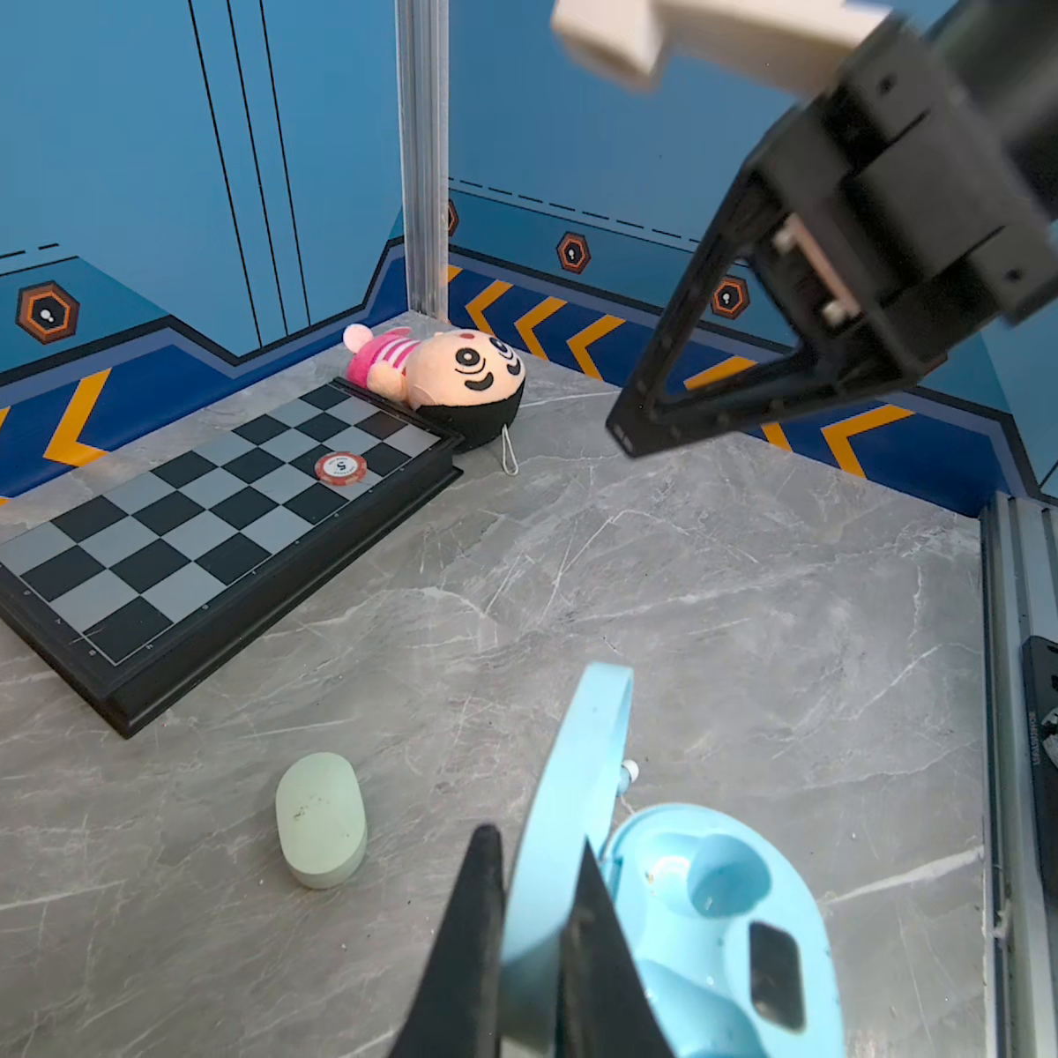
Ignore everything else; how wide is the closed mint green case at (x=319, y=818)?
4.2 cm or so.
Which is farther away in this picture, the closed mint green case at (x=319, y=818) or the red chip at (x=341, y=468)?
It would be the red chip.
